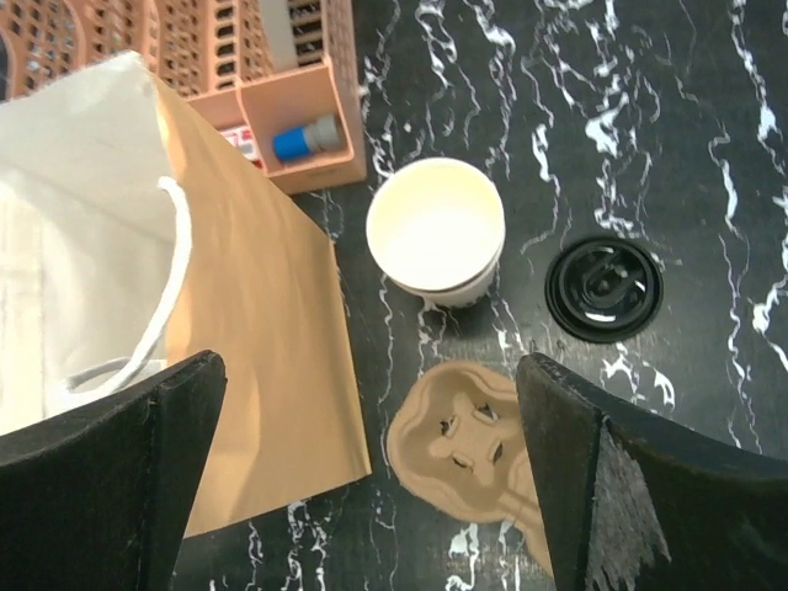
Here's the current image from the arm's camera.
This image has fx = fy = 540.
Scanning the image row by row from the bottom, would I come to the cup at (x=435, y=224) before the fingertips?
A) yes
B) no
B
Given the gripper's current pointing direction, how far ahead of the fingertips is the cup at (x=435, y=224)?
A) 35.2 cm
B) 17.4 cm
B
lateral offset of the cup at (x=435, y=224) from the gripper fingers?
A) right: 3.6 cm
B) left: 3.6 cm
A
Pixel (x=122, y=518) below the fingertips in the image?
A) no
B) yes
B
